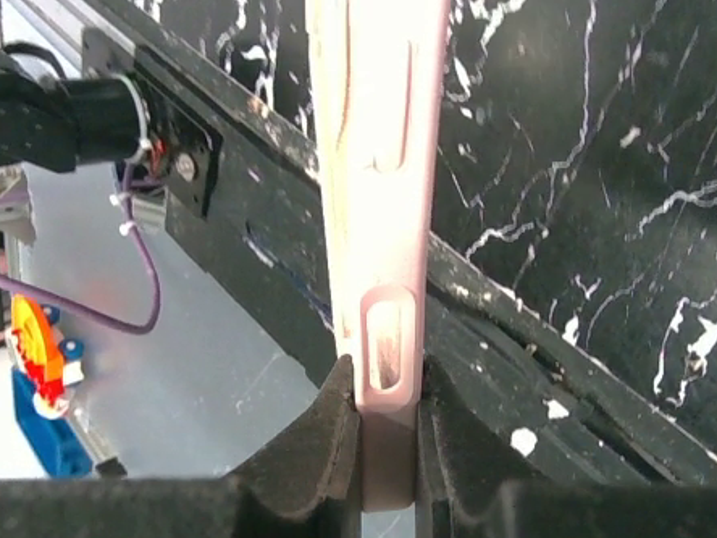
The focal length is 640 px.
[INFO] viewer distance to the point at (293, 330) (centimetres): 42.8
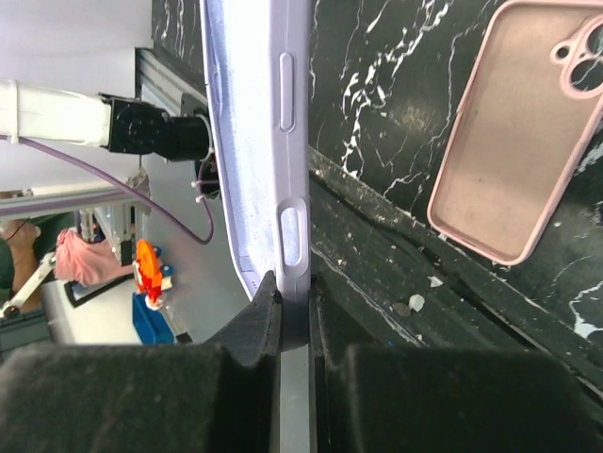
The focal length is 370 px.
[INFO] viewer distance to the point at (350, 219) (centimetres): 36.5
